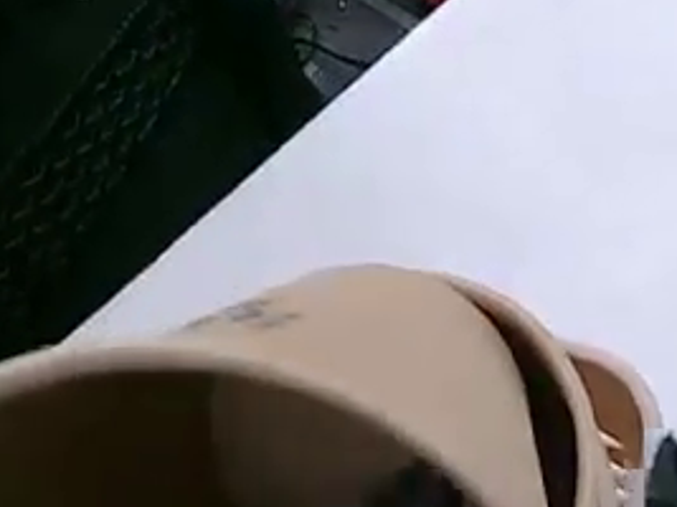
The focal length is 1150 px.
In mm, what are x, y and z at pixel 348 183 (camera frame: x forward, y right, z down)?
(388, 3, -23)

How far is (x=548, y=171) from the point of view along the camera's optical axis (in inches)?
14.33

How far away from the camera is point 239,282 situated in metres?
0.386

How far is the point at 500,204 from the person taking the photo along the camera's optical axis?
365mm

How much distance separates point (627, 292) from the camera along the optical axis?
337 mm

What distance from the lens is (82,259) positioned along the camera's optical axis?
2.062 feet

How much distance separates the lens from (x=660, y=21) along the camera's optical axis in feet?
1.225

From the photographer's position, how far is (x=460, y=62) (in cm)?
39.3

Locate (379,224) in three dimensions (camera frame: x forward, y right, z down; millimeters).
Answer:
(377, 13, -9)

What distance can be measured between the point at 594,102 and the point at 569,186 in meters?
0.031

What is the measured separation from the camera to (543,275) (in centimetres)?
34.9

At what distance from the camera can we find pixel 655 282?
33.5cm

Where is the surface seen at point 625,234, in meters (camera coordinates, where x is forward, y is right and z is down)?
(0.345, 0.087, -0.006)
